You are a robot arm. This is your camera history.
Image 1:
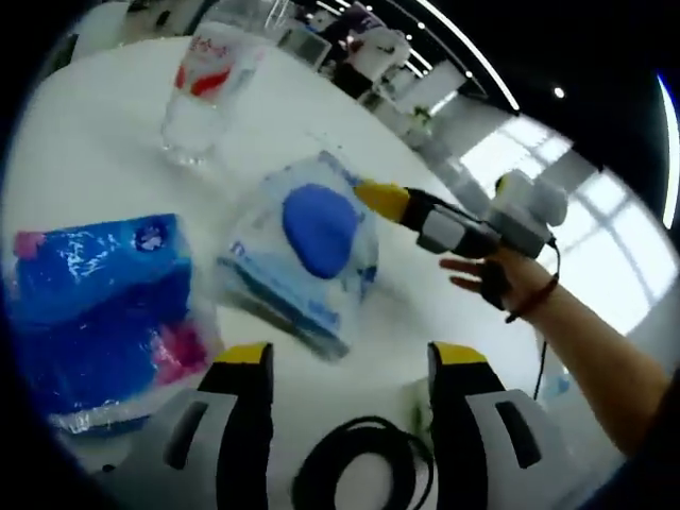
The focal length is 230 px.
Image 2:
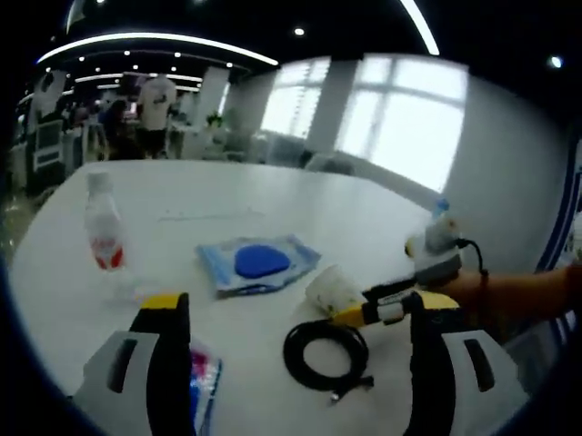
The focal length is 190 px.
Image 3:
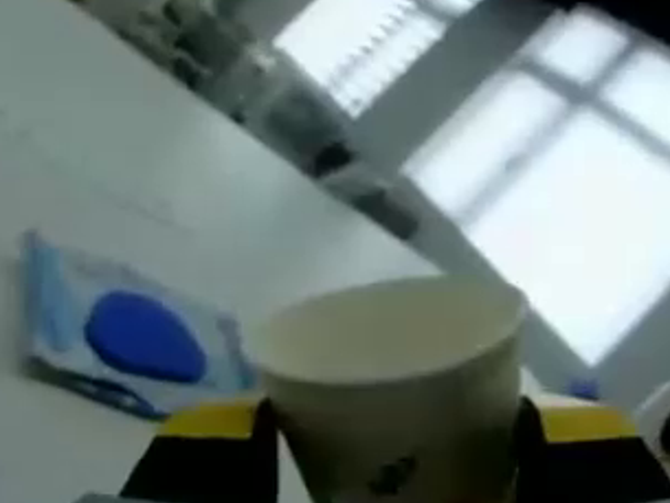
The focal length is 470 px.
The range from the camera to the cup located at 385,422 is 0.08 meters.
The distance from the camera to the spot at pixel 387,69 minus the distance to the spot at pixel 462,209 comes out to 0.70 meters.
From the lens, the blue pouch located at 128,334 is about 0.31 meters away.
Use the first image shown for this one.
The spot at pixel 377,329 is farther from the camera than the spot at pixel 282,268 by 0.04 meters.
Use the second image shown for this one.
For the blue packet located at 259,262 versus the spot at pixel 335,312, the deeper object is the blue packet located at 259,262.
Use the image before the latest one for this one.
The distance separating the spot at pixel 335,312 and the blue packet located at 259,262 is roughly 0.15 meters.
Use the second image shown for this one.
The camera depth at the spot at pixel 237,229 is 0.43 meters.
